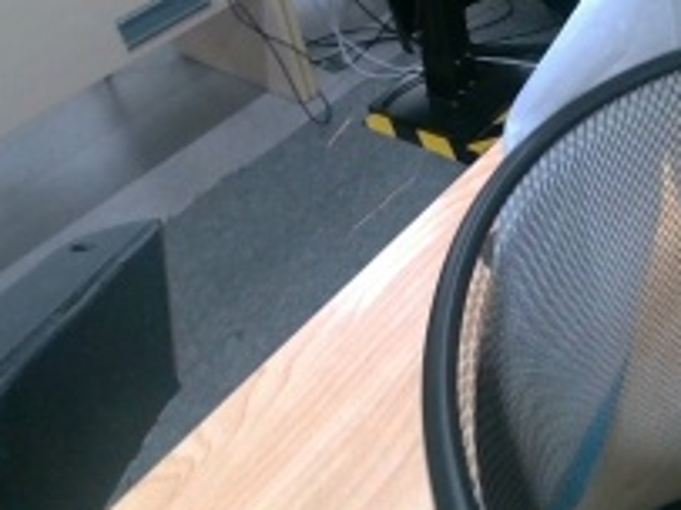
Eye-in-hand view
Input: Compute the depth of the spot at (367,444) in camera coordinates. Tell me briefly.
Output: The camera is 44.7 cm from the spot at (367,444).
Input: How much further from the camera does the spot at (246,253) appear to be than the spot at (407,340)? Tell me briefly.
Output: I'd say 98.4 cm.
Input: Who is nearer to the camera, the spot at (578,162) or the spot at (394,119)? Tell me briefly.
Output: The spot at (578,162).
Input: What is the depth value of the spot at (290,323)? Tell me briefly.
Output: Close to 131.9 cm.
